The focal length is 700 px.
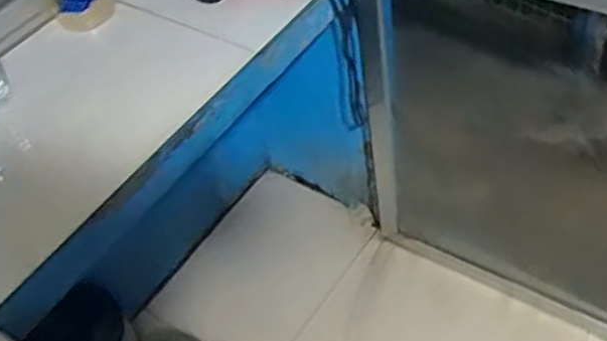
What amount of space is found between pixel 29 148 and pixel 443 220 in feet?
4.13

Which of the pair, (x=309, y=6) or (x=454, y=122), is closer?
(x=309, y=6)

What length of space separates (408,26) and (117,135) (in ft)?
4.96

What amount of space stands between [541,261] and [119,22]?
1352 mm

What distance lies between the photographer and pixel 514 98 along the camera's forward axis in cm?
206.5

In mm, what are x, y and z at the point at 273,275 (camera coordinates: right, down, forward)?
(-73, 267, 1843)

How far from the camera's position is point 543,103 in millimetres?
2044

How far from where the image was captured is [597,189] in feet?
6.49

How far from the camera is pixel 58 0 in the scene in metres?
1.25

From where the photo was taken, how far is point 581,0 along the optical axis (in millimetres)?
1037

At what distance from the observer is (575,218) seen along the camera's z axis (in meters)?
1.99

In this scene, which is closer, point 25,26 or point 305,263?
point 25,26

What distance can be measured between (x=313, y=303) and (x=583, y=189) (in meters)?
0.86

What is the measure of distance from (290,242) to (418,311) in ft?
1.25

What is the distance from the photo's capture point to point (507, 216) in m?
2.06

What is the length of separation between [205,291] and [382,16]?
0.86 m

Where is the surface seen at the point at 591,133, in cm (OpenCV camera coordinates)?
(84.6, -10.9, 199.3)

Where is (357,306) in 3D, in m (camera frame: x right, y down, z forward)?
(0.139, 0.335, 1.763)

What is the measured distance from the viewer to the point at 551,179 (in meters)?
2.03

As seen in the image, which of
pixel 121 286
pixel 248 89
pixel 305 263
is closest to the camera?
pixel 248 89

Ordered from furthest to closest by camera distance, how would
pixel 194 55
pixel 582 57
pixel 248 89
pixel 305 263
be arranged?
pixel 582 57 > pixel 305 263 > pixel 194 55 > pixel 248 89

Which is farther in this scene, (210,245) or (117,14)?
(210,245)

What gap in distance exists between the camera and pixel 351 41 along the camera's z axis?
4.742ft
